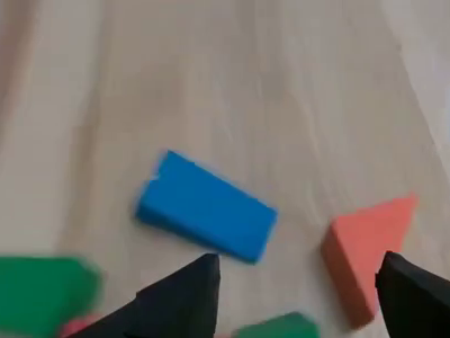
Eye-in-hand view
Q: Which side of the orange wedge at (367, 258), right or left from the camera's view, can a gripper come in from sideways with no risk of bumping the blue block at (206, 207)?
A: Right.
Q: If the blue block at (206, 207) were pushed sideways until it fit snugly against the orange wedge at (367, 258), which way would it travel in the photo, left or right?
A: Right.
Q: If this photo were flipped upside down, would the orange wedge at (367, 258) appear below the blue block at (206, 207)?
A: No.
